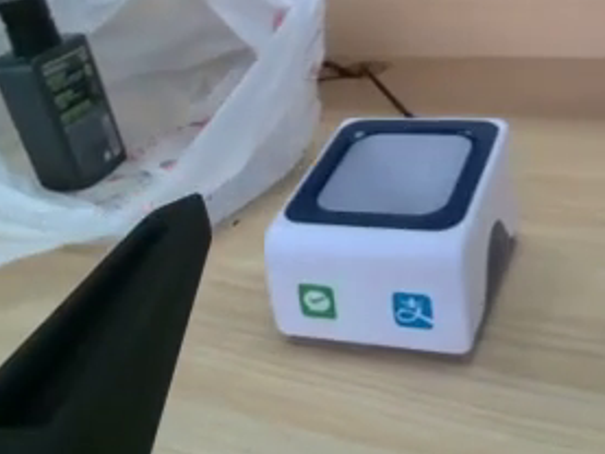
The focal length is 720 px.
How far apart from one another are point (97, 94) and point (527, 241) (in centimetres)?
35.8

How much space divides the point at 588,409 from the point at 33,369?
25.6 cm

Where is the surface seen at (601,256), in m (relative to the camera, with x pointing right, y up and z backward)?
(0.163, -0.016, -0.370)

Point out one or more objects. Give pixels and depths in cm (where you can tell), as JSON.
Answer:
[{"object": "white plastic shopping bag", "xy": [212, 14]}, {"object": "dark pump bottle", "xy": [53, 92], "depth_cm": 55.0}, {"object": "white barcode scanner", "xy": [387, 260], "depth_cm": 30.8}]

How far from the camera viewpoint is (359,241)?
0.32 meters

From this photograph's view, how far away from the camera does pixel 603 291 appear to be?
1.138 feet

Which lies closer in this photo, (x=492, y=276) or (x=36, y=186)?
(x=492, y=276)

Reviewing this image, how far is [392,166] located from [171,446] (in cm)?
16.7

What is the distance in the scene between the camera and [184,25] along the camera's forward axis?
66.3 centimetres

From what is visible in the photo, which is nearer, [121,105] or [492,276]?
[492,276]

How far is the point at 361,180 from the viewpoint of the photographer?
36.1 cm

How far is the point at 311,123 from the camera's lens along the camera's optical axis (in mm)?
524

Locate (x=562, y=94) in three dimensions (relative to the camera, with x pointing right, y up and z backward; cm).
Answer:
(21.3, 11.0, -56.5)

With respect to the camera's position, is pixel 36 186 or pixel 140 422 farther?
pixel 36 186

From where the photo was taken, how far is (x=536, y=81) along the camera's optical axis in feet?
1.97

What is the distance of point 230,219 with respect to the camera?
1.626ft

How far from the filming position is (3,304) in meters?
0.47
